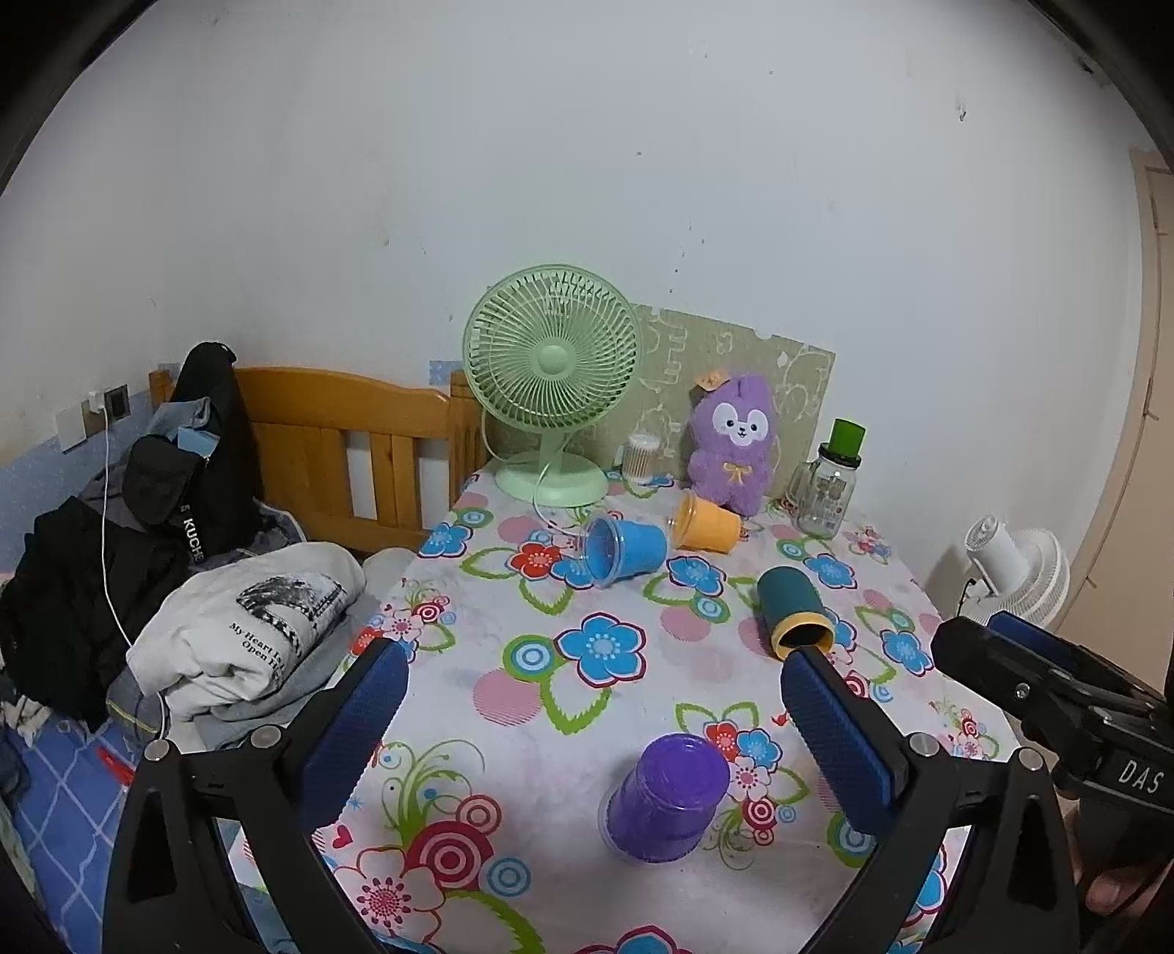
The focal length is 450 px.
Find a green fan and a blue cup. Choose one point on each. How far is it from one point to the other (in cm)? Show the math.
Green fan: pixel (552, 339), depth ≈ 49.8 cm
Blue cup: pixel (621, 548), depth ≈ 46.1 cm
Difference across the image ≈ 25.0 cm
Depth difference = 49.8 − 46.1 = 3.7 cm
Straight-line distance = √(difference across the image² + depth difference²) = √(25.0² + 3.7²) = 25.3 cm
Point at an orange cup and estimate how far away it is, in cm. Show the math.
Pixel: (703, 525)
Edges: (694, 549), (717, 505)
Size in pixels = √((717 − 694)² + (549 − 505)²) = 50 px
Real size ≈ 6.3 cm
Depth = focal length × real size / size in pixels = 450 × 6.3 / 50 = 56.7 cm
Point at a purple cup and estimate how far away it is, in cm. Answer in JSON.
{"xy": [658, 813], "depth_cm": 20.2}
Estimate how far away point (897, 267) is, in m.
0.579
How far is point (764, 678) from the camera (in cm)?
38.9
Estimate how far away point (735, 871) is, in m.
0.219
